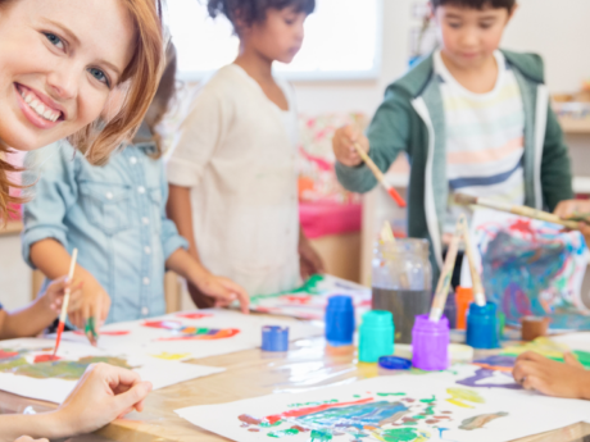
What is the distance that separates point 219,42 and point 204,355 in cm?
431

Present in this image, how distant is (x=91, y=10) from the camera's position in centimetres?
82

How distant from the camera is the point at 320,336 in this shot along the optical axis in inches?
52.8

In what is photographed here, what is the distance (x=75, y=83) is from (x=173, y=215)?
104cm

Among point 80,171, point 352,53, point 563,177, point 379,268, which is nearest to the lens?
point 379,268

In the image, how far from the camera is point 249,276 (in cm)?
189

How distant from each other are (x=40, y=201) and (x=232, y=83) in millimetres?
564

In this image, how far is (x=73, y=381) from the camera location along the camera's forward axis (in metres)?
1.04

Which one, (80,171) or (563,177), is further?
(563,177)

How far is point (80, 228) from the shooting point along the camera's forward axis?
158 cm

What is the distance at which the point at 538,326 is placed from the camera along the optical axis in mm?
1333

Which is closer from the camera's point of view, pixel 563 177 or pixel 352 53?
pixel 563 177

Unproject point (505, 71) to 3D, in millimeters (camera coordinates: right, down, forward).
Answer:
(452, -321, 1821)

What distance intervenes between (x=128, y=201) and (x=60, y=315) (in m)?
0.45

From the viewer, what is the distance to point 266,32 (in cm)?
187

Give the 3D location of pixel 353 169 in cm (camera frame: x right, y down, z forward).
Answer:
(11, -10, 162)

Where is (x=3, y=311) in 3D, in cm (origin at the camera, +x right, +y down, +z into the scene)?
(-49, 15, 139)

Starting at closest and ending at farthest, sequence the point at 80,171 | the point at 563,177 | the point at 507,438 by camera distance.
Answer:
the point at 507,438
the point at 80,171
the point at 563,177

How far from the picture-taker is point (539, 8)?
13.2 ft

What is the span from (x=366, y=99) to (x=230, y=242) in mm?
3021

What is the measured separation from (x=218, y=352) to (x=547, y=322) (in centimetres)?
54

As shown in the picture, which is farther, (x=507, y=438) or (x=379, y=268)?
(x=379, y=268)

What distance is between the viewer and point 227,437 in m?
0.82
